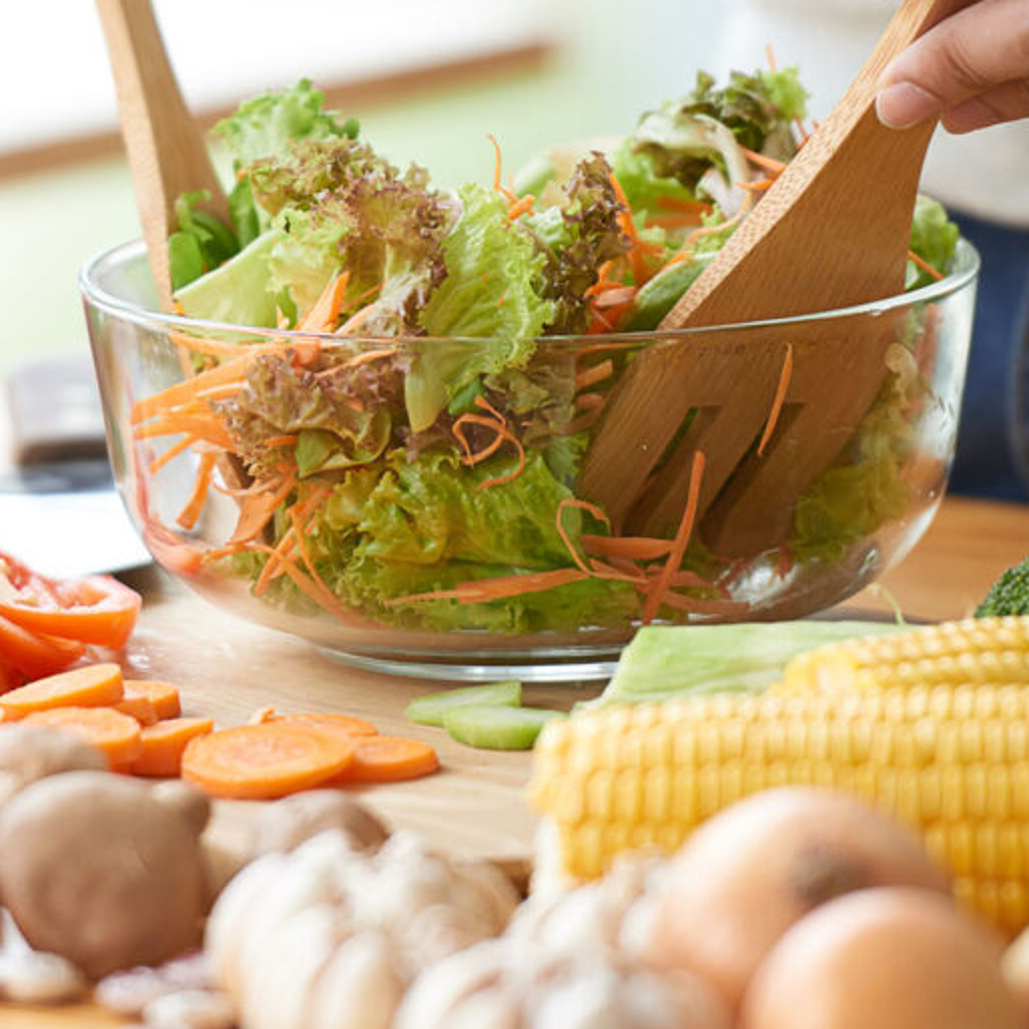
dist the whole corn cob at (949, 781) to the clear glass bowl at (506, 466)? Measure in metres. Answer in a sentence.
In the real scene, the whole corn cob at (949, 781) and the clear glass bowl at (506, 466) are separated by 0.202 metres, point to point.
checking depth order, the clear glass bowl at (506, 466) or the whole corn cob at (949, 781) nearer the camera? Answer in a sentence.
Between the clear glass bowl at (506, 466) and the whole corn cob at (949, 781), the lens is nearest to the whole corn cob.
